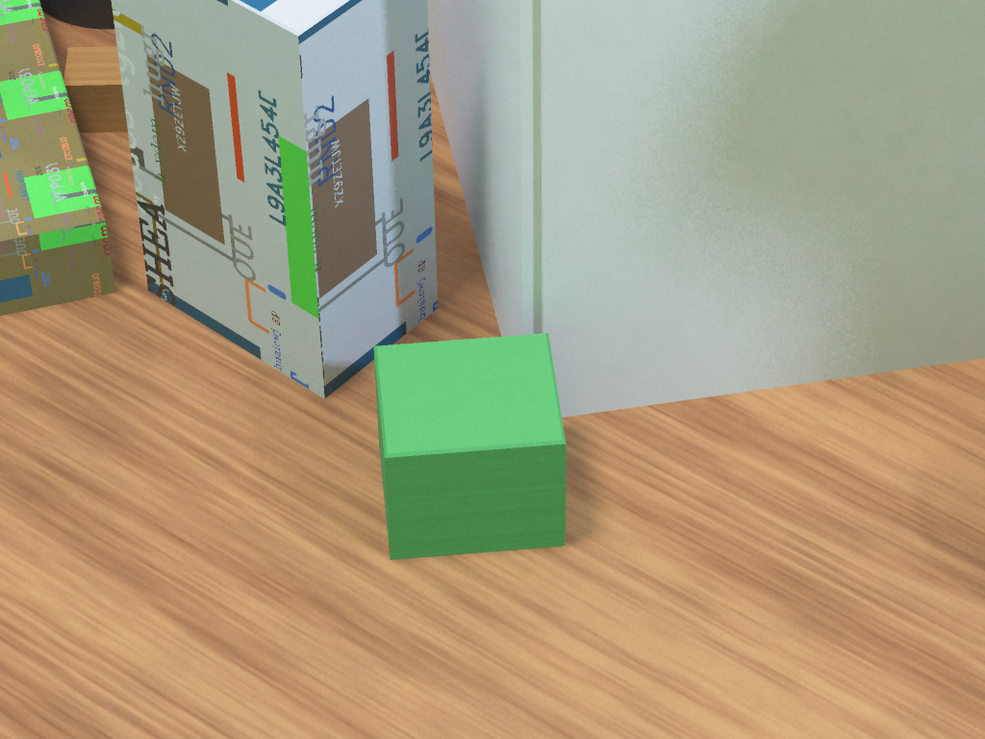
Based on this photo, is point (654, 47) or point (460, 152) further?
point (460, 152)

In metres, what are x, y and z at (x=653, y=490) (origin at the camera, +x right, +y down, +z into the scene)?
(0.055, 0.041, 1.008)

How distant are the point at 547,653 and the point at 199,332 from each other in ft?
0.64

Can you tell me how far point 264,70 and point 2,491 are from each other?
17.7 cm

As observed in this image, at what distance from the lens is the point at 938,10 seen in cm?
93.6

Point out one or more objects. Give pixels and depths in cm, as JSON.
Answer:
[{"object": "block", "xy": [470, 445], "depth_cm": 95.3}]

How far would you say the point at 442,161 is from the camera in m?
1.13

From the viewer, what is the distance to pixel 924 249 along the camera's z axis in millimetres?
1009

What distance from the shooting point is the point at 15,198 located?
106.4cm

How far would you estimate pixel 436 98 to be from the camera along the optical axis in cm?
116.0

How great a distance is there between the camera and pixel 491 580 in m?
0.98

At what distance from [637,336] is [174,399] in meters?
0.17

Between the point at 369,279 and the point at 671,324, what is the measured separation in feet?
0.35

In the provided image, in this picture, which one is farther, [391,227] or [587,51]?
[391,227]

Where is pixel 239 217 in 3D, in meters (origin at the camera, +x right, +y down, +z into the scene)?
(-0.087, -0.052, 1.011)

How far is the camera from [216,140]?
3.258 ft

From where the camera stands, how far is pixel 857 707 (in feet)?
3.08

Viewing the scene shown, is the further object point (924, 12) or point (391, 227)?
point (391, 227)
